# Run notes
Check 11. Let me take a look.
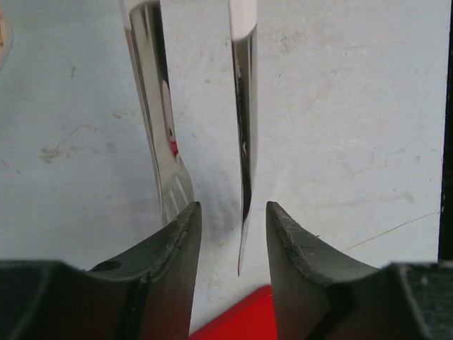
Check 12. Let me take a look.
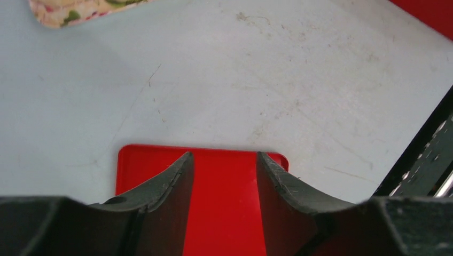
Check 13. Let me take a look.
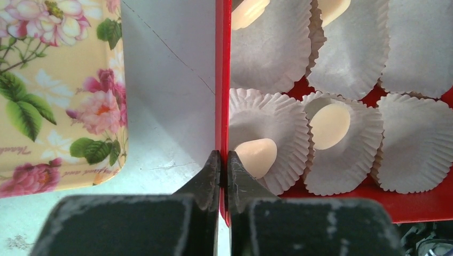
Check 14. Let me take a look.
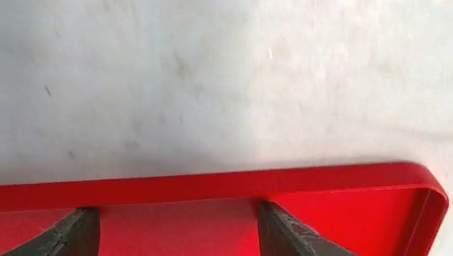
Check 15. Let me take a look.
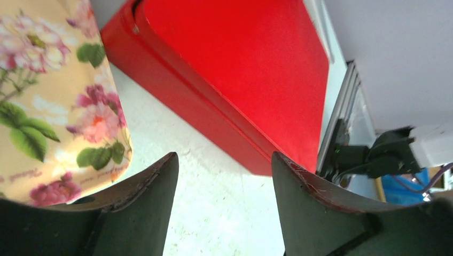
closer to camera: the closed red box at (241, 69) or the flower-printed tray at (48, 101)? the flower-printed tray
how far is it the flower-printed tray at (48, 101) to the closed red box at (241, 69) approximately 143 mm
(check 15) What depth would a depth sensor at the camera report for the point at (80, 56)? approximately 171 mm
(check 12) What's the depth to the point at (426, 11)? approximately 272 mm
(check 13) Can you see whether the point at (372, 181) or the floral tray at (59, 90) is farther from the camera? the point at (372, 181)
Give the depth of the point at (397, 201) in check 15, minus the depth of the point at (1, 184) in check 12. 499 mm
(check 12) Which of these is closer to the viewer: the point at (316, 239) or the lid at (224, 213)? the point at (316, 239)
